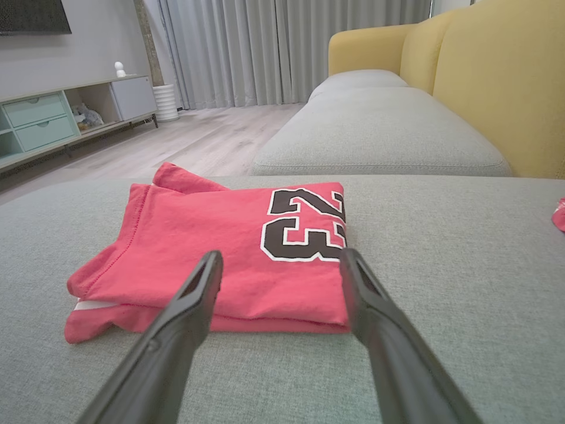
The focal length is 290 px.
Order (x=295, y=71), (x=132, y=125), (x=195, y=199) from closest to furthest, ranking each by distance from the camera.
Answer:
(x=195, y=199), (x=132, y=125), (x=295, y=71)

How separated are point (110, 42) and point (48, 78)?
2.703ft

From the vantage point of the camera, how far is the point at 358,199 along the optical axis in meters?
0.35

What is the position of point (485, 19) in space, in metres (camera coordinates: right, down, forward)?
(0.587, -0.557, 0.862)

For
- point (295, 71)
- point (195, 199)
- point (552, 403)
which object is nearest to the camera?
point (552, 403)

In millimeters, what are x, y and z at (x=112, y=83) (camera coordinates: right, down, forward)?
(-1394, -1047, 2401)

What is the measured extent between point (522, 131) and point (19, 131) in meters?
2.42

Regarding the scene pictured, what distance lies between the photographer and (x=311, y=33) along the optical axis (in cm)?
325.9

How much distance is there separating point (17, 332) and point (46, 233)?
0.17 m

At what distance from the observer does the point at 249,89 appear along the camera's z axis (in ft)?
11.99

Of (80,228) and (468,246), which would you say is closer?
(468,246)

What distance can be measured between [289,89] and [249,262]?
11.988ft

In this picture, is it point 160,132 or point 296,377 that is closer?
point 296,377

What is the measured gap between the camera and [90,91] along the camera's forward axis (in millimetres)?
2468

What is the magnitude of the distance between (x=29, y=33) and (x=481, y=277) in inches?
115.06

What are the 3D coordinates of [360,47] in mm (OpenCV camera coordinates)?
(641, -1351, 2488)

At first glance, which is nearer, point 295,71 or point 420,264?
point 420,264

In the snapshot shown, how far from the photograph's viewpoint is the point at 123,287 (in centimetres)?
20.3

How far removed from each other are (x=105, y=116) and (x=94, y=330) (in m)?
2.88

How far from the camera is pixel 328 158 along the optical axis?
2.064 feet

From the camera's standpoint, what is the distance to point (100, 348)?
0.20 m

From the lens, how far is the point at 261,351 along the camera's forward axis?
7.15 inches

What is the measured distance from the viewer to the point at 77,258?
0.955 ft
